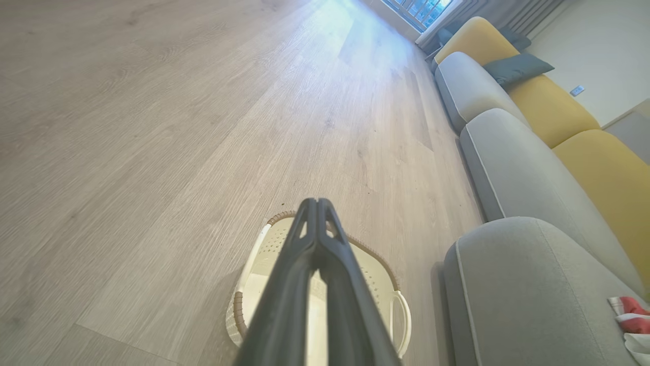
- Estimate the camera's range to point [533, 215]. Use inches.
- 40.3 in
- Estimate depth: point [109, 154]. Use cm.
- 50.1 cm
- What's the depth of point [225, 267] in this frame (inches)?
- 19.5 in
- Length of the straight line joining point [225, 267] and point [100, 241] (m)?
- 0.216 m
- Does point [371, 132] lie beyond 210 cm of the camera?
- no
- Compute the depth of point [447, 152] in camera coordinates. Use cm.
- 156.0 cm
